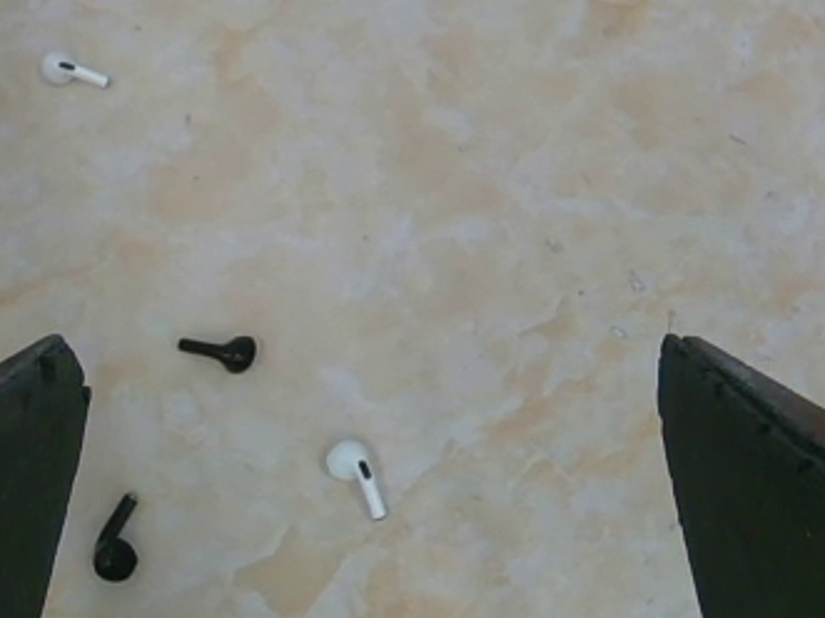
1. If this photo were mirrored horizontally, which would appear on the right, the white earbud at (350, 462) or the black earbud at (113, 554)?
the black earbud
2. Which way should the black earbud at (113, 554) slide to reach the farther side edge of the photo, right or left?
right
